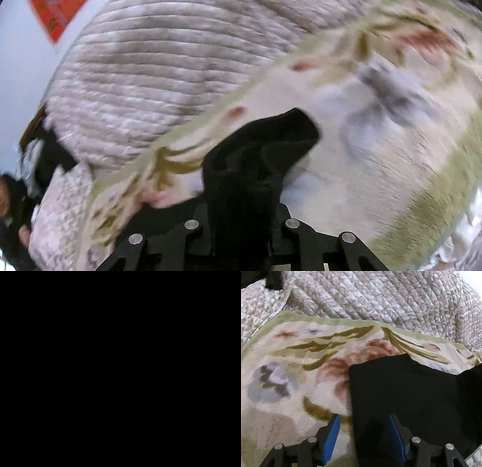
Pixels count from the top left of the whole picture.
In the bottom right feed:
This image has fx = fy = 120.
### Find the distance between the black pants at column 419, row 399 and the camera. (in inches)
Its depth is about 6.3 inches.

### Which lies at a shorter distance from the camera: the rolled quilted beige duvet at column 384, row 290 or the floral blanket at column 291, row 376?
Closer: the floral blanket

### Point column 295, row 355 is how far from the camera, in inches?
Roughly 8.3 inches.

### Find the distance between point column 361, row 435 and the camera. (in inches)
I'd estimate 4.7 inches.

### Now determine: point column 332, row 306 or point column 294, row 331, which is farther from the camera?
Point column 332, row 306 is further.

